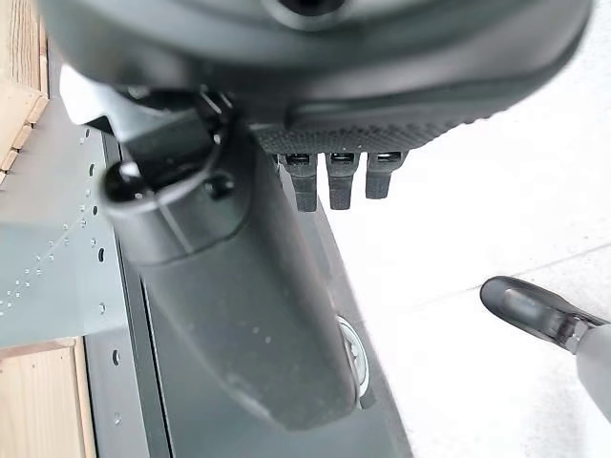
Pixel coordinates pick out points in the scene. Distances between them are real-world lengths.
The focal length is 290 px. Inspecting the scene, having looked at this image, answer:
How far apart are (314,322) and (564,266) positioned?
51.6 centimetres

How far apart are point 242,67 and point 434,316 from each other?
1.781 feet

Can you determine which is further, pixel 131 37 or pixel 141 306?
pixel 141 306

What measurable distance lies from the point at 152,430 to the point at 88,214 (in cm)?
22.7

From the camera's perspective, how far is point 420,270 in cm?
52.2

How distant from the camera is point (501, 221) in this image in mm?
465

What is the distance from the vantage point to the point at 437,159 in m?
0.52

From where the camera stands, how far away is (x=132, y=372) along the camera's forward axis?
0.811ft

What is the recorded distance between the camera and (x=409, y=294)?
1.731ft

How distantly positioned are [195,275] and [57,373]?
315mm

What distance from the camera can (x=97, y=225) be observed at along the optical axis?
0.972ft

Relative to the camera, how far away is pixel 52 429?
25.0cm

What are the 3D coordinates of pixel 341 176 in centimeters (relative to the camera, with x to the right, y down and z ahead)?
(2.1, -3.3, 14.9)

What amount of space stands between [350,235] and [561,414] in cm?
42.8

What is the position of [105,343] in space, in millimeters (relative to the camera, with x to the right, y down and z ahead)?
(-184, 97, 271)

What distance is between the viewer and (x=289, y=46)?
4.5 cm

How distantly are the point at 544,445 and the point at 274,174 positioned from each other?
0.60 m

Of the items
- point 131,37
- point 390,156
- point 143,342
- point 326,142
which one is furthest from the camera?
point 143,342

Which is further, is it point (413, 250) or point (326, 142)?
point (413, 250)

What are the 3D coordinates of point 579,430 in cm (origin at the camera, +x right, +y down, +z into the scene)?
(39.8, 27.3, 39.3)

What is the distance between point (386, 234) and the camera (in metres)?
0.56

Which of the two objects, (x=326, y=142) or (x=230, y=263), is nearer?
(x=230, y=263)

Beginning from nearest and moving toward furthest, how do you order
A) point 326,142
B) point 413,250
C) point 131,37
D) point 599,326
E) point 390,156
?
1. point 131,37
2. point 326,142
3. point 390,156
4. point 599,326
5. point 413,250
